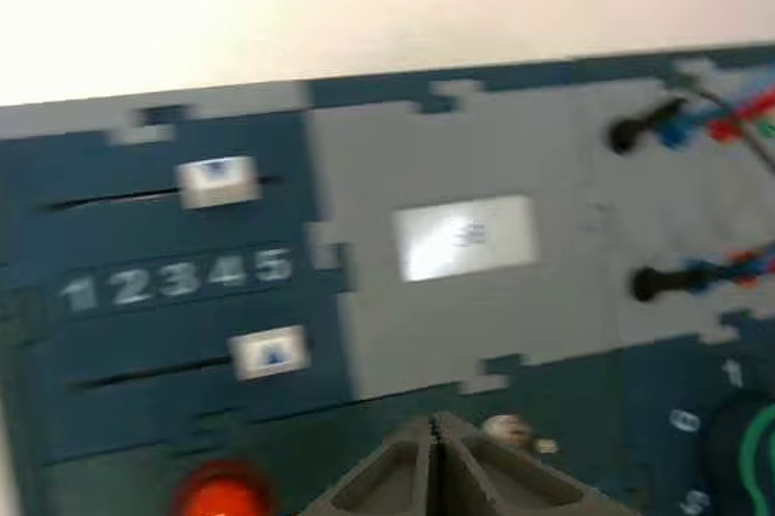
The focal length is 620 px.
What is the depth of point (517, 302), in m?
0.22
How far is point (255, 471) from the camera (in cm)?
19.6
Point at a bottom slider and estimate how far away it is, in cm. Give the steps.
Position in the image: (269, 355)
Edge pixels: (233, 360), (305, 345)
Span in the image = sqrt((305 - 233)^2 + (360 - 345)^2) = 74 px
True span: about 2.3 cm
Depth = focal length * true span / span in the image = 620 * 2.3 / 74 = 19.3 cm
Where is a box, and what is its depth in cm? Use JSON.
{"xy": [461, 173], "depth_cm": 21.4}
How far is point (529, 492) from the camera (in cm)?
9.5
